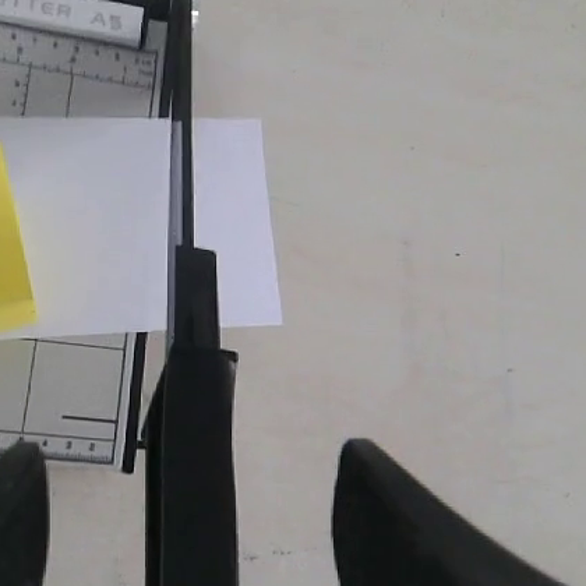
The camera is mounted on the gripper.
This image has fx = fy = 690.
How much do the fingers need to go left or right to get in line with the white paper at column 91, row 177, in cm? The TCP must translate sideways to align with the white paper at column 91, row 177, by 4.7 cm left.
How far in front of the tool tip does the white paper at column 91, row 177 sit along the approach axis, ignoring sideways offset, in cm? Looking down the gripper's axis, the fingertips are behind the white paper at column 91, row 177 by 22.6 cm.
